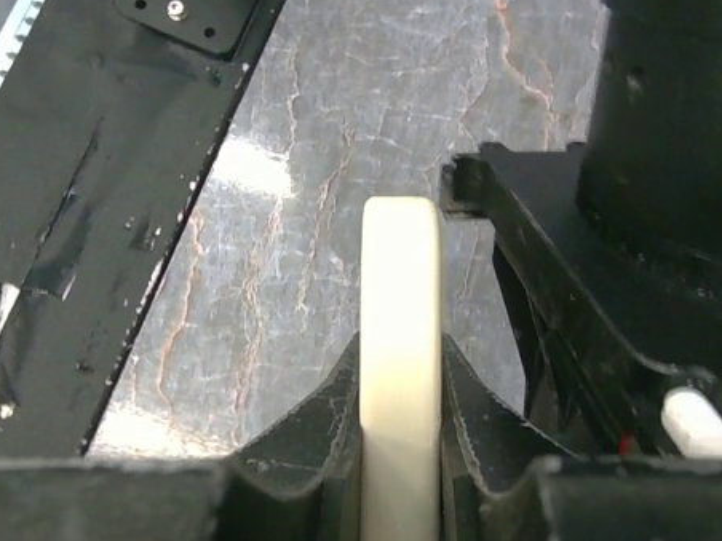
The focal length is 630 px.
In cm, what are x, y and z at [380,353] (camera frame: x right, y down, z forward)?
(0.3, 1.2, 9.2)

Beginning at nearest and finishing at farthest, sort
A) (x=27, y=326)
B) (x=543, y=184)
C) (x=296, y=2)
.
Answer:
1. (x=543, y=184)
2. (x=27, y=326)
3. (x=296, y=2)

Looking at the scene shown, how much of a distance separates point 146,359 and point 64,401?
0.045m

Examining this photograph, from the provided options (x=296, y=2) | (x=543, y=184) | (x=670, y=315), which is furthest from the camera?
(x=296, y=2)

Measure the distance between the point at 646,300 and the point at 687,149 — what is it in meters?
0.021

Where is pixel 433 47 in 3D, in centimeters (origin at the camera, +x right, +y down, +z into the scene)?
(4.5, -13.7, 37.9)

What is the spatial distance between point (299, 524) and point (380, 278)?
51mm

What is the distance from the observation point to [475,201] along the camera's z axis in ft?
0.424

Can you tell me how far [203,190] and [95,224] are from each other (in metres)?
0.060

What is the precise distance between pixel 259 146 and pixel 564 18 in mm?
210

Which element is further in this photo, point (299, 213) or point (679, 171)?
point (299, 213)

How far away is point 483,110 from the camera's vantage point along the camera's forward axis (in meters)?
0.377

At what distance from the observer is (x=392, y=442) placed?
9.1 centimetres

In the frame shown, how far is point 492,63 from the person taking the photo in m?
0.381

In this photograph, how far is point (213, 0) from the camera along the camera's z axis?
36.0cm

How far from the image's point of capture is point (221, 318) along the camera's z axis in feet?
1.154

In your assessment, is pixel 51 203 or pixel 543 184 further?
pixel 51 203

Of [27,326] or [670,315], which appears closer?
[670,315]

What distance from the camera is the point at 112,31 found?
359 millimetres

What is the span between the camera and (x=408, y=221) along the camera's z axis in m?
0.096

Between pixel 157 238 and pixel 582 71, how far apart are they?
0.908ft

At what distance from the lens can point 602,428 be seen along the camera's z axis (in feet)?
0.292

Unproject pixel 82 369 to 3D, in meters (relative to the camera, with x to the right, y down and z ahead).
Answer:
(-0.147, 0.052, 0.342)
